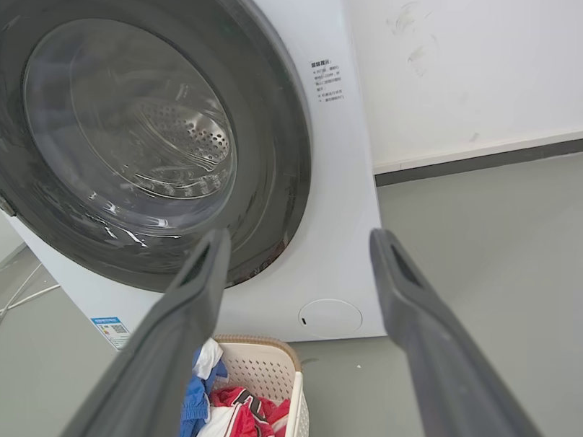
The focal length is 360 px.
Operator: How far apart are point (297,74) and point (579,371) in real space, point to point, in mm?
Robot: approx 635 mm
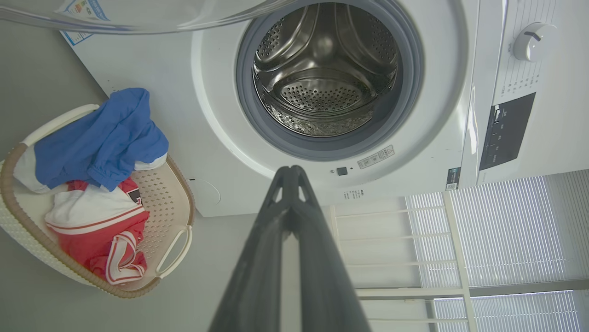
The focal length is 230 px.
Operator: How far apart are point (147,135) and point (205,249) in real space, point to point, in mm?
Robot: approx 488 mm
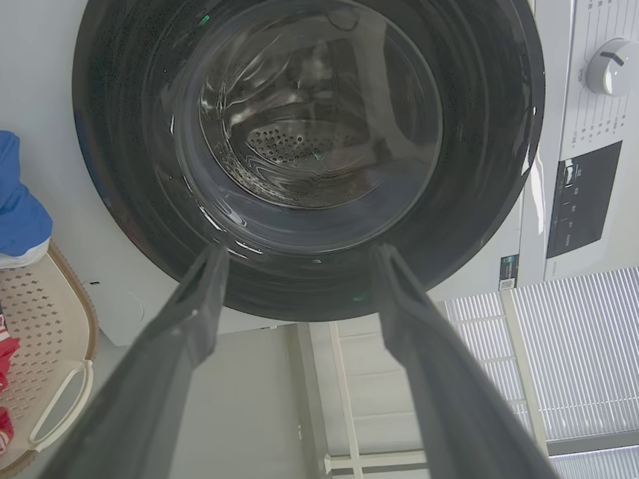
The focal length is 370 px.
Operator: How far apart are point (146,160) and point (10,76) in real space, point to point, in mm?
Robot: approx 183 mm
